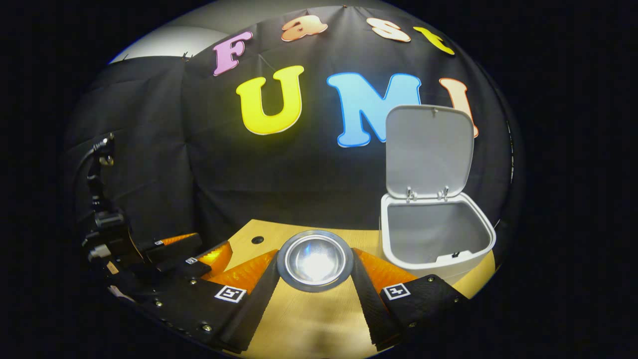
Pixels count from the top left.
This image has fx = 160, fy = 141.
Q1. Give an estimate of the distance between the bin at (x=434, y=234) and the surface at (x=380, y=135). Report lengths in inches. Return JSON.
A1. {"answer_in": 14.4}

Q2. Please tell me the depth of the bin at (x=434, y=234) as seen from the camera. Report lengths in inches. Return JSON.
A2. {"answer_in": 11.0}

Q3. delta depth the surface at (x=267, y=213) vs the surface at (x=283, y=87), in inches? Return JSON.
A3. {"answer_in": 8.9}

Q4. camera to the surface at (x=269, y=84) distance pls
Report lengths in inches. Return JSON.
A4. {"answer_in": 18.2}

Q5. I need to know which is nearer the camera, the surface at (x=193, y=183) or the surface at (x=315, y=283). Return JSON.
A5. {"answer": "surface at (x=315, y=283)"}

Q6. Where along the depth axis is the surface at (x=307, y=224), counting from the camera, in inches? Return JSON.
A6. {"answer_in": 25.4}

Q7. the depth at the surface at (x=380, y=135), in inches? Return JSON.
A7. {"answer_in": 18.1}

